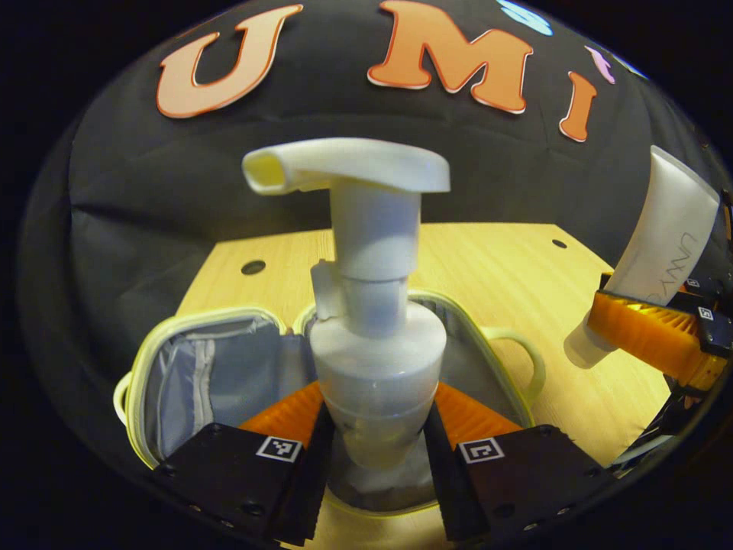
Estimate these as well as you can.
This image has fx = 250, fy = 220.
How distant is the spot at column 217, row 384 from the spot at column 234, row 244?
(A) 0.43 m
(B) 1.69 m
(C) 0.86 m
(A)
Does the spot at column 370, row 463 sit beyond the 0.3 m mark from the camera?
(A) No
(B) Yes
(A)
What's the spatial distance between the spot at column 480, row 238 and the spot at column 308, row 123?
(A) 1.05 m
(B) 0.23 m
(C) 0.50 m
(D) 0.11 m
(C)
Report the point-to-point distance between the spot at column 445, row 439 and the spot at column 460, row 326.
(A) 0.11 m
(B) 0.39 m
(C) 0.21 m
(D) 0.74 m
(C)
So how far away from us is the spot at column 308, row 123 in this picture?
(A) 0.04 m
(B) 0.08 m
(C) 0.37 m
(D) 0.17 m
(C)
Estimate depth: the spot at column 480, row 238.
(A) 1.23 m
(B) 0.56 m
(B)
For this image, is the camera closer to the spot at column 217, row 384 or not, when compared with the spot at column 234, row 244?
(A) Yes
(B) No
(A)
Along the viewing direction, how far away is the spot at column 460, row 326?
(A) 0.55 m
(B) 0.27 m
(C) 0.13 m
(B)
